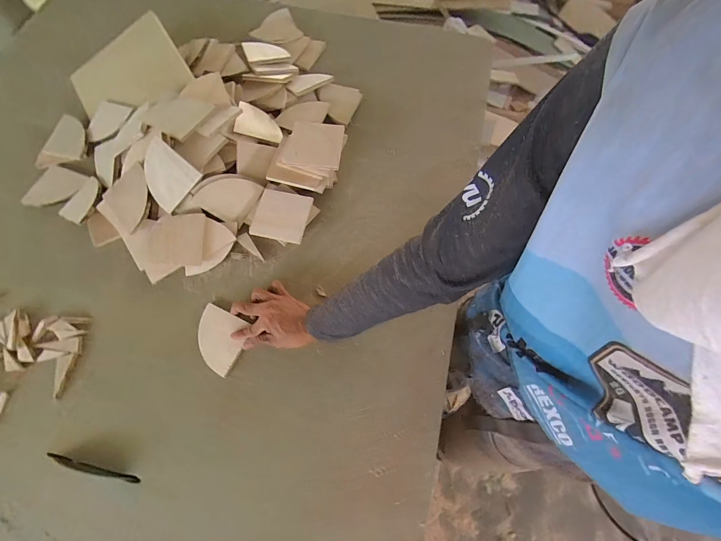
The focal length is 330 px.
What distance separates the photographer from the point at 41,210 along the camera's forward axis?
67.1 centimetres

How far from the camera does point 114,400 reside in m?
0.557

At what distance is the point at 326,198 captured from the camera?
0.687 meters

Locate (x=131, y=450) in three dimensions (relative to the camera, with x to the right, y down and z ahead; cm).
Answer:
(-36.3, 28.7, 52.9)

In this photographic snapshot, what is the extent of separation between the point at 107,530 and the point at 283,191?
60.7 cm

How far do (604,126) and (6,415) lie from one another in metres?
0.856

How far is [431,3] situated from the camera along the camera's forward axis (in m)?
1.250

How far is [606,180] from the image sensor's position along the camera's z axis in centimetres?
21.9

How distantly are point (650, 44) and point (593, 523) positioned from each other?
5.034ft

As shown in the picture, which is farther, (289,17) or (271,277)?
(289,17)

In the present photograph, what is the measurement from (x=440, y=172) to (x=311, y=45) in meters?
0.468

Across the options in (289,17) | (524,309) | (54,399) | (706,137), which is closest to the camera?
(706,137)

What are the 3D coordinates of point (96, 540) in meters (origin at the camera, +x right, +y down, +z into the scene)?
(-0.380, 0.389, 0.479)

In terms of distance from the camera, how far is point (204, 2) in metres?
0.851

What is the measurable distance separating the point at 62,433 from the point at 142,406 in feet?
0.391

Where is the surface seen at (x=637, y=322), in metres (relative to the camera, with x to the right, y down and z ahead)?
(0.196, 0.037, 0.235)

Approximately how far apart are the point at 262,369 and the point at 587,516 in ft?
4.325

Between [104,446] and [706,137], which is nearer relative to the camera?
[706,137]

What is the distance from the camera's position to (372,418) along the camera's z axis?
55.5 cm

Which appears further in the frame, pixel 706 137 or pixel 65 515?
pixel 65 515

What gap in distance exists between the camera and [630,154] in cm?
20.4

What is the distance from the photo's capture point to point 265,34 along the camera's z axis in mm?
832

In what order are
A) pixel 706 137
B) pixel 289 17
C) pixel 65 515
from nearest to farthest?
pixel 706 137
pixel 65 515
pixel 289 17
